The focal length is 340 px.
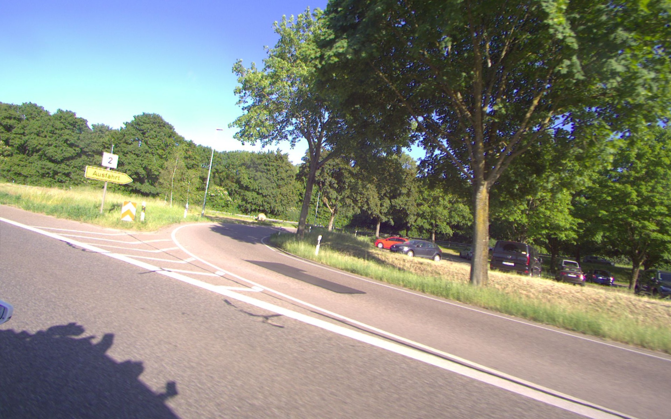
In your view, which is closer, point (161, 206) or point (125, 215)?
point (125, 215)

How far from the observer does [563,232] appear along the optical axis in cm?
2952

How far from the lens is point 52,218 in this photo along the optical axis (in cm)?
1509

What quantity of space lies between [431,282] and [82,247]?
9.72m

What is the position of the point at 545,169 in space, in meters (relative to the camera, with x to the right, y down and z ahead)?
(8.89, -2.03, 14.73)

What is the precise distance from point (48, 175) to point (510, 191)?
251 feet

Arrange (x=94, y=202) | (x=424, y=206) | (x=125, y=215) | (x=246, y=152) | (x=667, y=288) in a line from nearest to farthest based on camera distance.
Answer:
(x=125, y=215) < (x=667, y=288) < (x=94, y=202) < (x=424, y=206) < (x=246, y=152)

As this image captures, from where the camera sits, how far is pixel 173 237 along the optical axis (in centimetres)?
1434

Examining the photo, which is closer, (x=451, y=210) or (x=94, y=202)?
(x=94, y=202)

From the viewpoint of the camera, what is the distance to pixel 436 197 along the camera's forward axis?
5585 cm

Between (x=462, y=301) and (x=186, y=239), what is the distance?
11.5 meters

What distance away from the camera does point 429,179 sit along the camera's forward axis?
53.5ft

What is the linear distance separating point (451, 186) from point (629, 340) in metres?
10.3

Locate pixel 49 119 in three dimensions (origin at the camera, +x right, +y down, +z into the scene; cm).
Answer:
(-5251, -1746, 6306)

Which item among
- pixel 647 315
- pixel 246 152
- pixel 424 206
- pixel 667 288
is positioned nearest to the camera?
pixel 647 315

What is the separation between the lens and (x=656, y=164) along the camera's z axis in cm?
2659

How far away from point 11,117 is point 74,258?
80438 millimetres

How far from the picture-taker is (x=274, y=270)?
33.0ft

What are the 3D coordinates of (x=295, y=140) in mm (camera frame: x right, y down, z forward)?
(-3089, -5573, 25620)

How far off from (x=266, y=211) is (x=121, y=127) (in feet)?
106

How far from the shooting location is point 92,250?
8.59 metres

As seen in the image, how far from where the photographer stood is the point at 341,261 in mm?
14318
